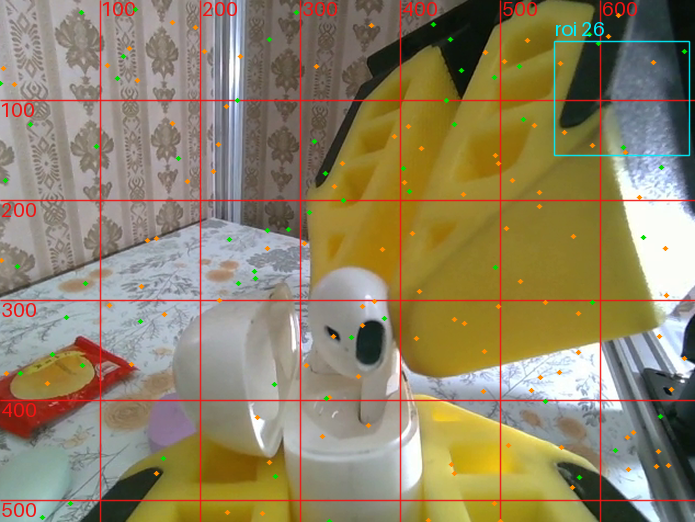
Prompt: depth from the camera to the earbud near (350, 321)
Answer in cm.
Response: 5.7 centimetres

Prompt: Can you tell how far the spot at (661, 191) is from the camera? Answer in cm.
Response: 5.9 centimetres

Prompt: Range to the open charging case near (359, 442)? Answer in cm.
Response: 5.5 centimetres

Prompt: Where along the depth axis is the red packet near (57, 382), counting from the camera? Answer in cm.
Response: 36.8 centimetres

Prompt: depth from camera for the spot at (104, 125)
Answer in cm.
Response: 60.8 centimetres

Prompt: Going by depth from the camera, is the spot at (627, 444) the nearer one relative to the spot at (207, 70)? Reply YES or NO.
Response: YES

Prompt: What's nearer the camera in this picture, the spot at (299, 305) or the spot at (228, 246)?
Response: The spot at (299, 305)

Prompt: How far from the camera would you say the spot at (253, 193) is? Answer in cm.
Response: 88.6 centimetres

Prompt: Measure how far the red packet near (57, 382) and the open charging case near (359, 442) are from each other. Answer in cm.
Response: 41.0 centimetres

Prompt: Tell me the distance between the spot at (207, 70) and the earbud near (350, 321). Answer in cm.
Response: 83.9 centimetres

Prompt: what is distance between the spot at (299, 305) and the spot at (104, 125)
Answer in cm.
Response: 38.1 centimetres

